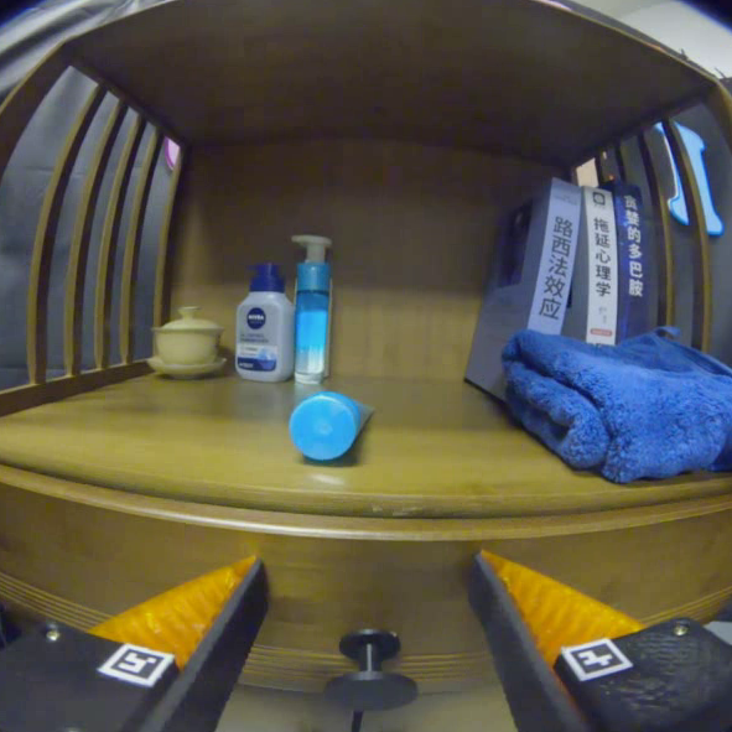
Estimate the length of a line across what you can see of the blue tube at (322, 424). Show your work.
Actual size ≈ 3.3 cm
Edge pixels: (293, 408), (355, 443)
Size in the image = √((355 - 293)² + (443 - 408)²) = 71 px
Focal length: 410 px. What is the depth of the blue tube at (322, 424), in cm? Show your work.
Distance from the camera = focal length · actual size / size in the image = 410 · 3.3 / 71 = 19.1 cm
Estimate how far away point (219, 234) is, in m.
0.469
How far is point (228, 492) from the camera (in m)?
0.151
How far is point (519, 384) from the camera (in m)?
0.251
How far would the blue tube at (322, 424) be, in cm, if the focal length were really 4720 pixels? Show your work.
Distance from the camera = focal length · actual size / size in the image = 4720 · 3.3 / 71 = 219.4 cm
